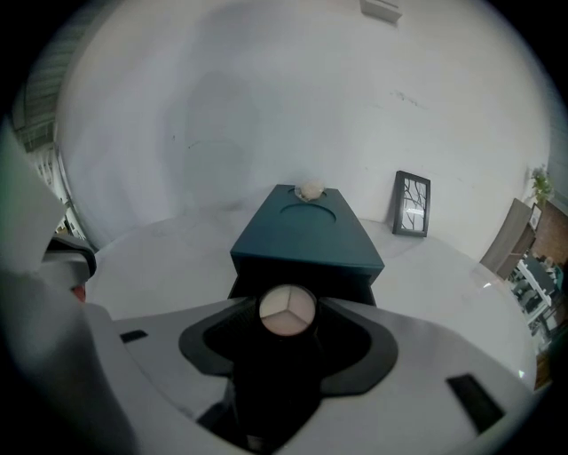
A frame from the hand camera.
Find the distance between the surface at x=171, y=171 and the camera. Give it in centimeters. 31.9
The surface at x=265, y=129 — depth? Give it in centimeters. 25.1
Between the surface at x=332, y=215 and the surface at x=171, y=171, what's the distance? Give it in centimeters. 46.4
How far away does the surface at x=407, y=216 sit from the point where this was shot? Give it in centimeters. 25.8
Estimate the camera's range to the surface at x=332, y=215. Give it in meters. 0.187
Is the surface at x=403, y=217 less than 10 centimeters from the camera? No.
